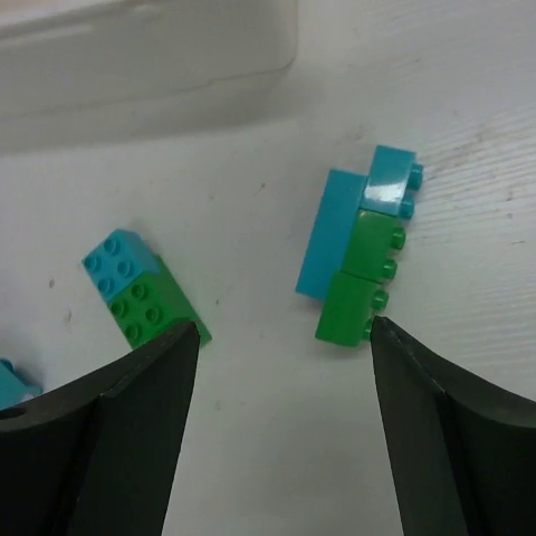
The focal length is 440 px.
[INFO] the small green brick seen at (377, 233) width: 2 cm.
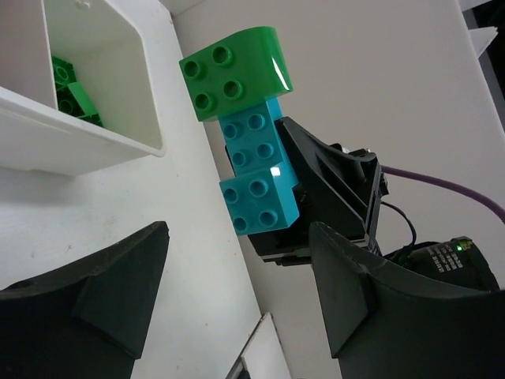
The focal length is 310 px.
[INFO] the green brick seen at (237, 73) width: 3 cm.
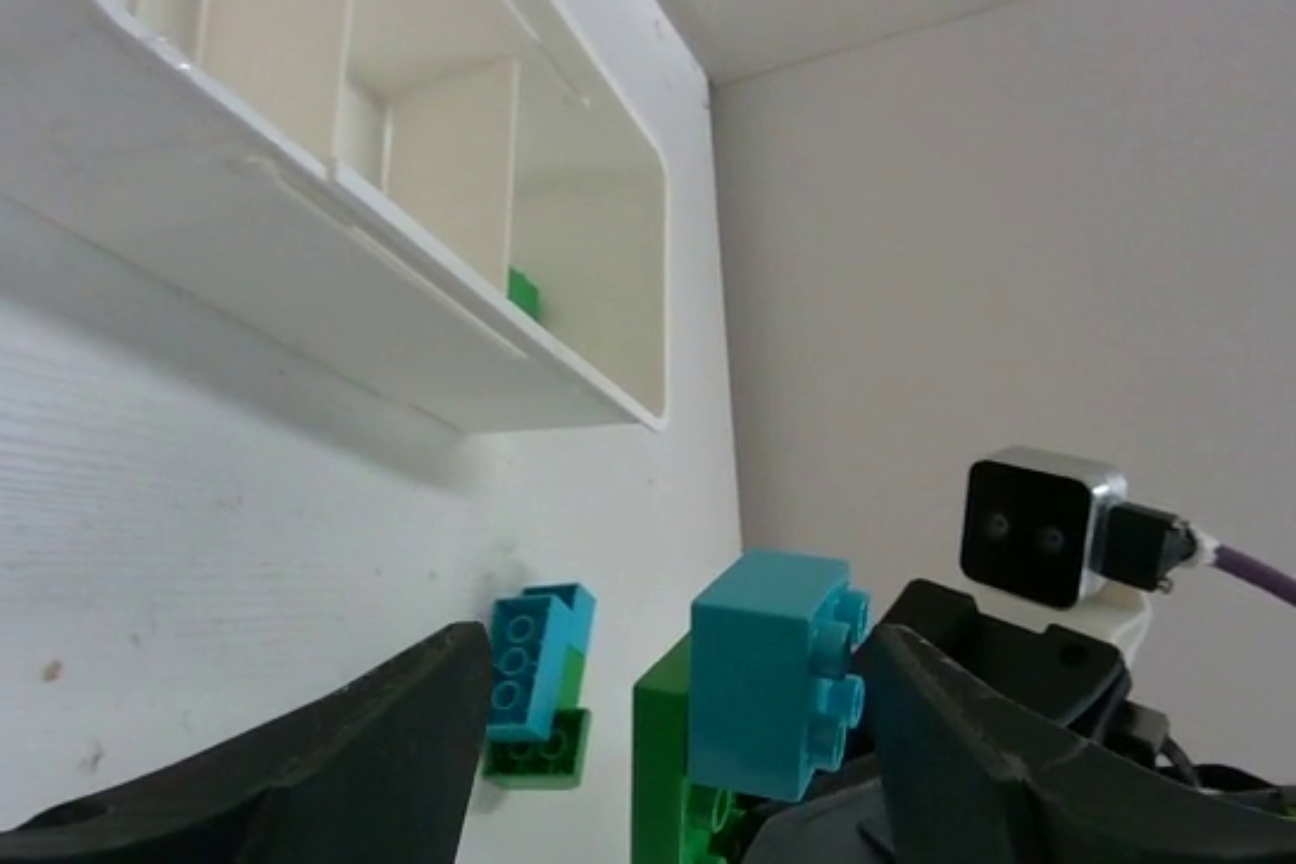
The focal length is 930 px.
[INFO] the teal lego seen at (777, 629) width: 3 cm.
